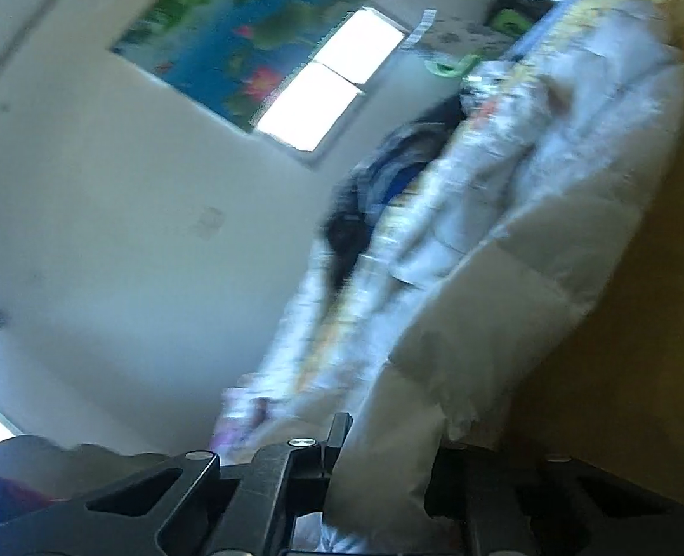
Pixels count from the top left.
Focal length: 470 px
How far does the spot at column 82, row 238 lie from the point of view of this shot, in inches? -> 95 in.
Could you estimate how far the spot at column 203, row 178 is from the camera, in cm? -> 252 cm.
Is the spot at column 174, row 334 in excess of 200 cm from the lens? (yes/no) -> Yes.
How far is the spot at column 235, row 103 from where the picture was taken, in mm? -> 2532 mm.
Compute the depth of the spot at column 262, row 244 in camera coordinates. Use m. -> 2.55 m.
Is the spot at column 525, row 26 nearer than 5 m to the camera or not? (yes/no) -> Yes.
